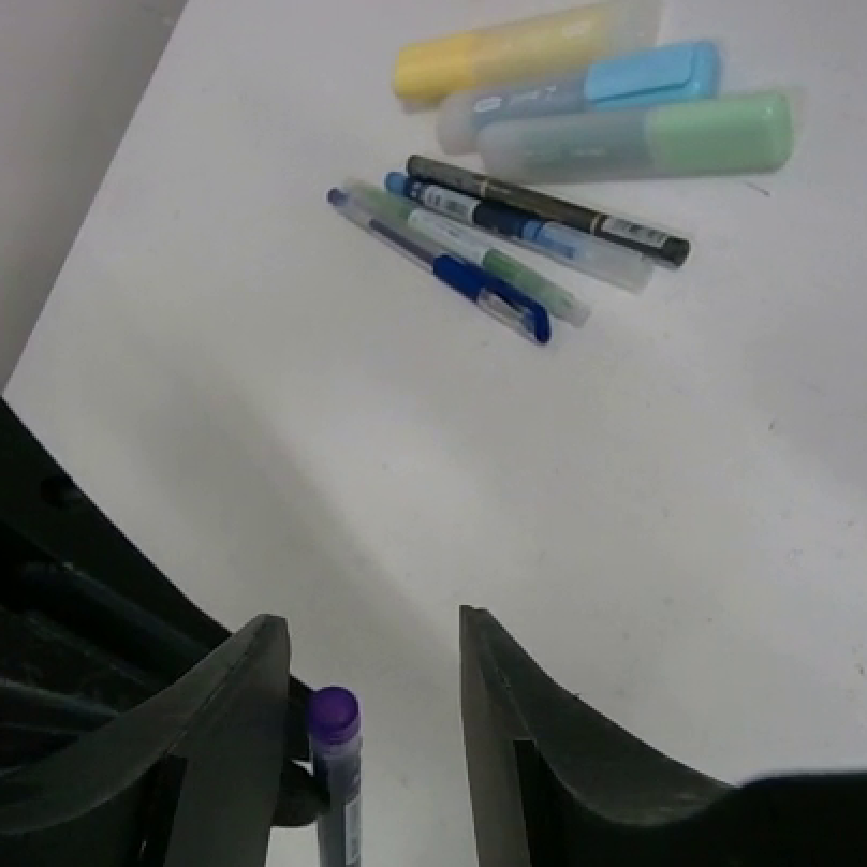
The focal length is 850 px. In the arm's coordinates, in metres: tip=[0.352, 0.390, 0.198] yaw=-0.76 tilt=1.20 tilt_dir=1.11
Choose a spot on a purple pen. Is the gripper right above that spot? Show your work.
Purple pen: pixel (335, 709)
Going straight down, the gripper lands at: (705, 665)
Offset right in the picture ≈ -0.011 m
Offset up in the picture ≈ -0.013 m
Picture right, in the arm's axes = (cos(yaw), sin(yaw)) = (cos(-0.76), sin(-0.76)) = (0.725, -0.689)
Picture up, in the arm's axes = (-sin(yaw), cos(yaw)) = (0.689, 0.725)
Move = offset right × picture right + offset up × picture up = -0.011 × (0.725, -0.689) + (-0.013) × (0.689, 0.725) = (-0.017, -0.002) m
New position = tip + move = (0.352, 0.390) + (-0.017, -0.002) = (0.335, 0.388) m
Distance to move = √((-0.017)² + (-0.002)²) = 0.017 m
Lined up (within 0.02 m)? 0.017 < 0.02, so yes
